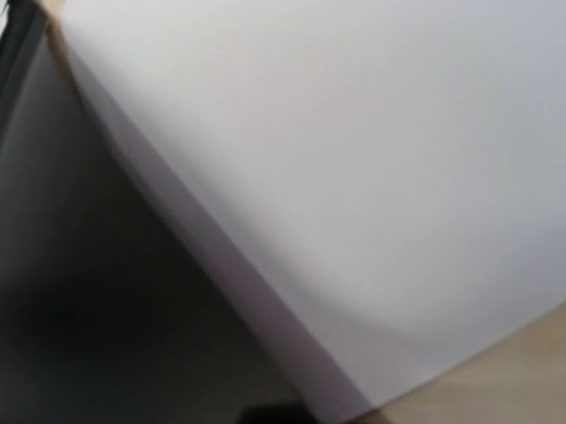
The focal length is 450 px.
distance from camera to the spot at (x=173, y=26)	14.5 centimeters.
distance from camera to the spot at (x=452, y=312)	8.6 centimeters.
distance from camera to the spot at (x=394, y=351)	9.3 centimeters.
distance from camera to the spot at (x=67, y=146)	17.2 centimeters.
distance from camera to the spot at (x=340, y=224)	10.4 centimeters.
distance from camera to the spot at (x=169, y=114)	14.0 centimeters.
